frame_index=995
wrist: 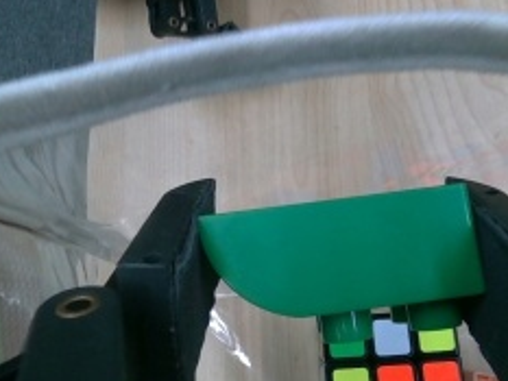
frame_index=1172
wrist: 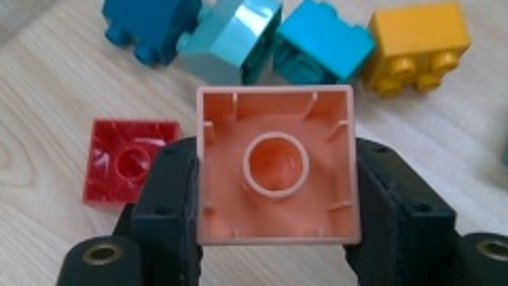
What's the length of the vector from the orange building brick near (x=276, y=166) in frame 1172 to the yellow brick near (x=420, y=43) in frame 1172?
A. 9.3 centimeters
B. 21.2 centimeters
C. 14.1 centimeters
A
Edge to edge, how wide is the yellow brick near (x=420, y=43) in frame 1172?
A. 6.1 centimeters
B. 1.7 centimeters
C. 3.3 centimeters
C
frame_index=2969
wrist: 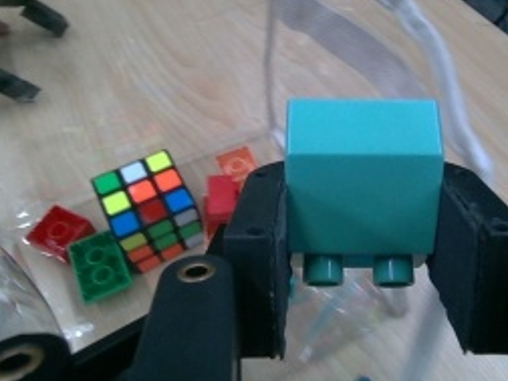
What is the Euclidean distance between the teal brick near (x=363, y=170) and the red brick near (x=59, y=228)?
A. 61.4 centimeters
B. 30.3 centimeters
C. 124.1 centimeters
B
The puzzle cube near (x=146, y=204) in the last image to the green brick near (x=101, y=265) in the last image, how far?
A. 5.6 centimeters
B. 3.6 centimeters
A
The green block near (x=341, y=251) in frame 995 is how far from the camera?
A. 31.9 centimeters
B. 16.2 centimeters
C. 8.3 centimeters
C
